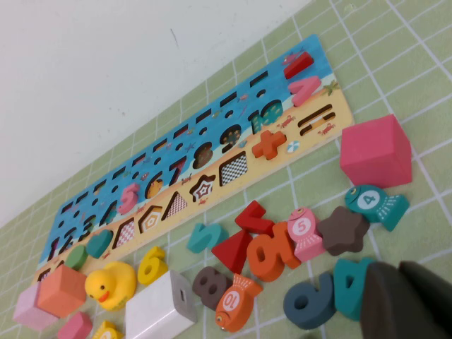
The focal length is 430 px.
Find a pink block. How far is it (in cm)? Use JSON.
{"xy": [376, 147], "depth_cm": 29.8}
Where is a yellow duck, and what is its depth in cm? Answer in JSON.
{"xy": [110, 285], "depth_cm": 41.7}
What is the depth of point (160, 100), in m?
0.680
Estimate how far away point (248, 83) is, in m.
0.542
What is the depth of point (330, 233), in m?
0.308
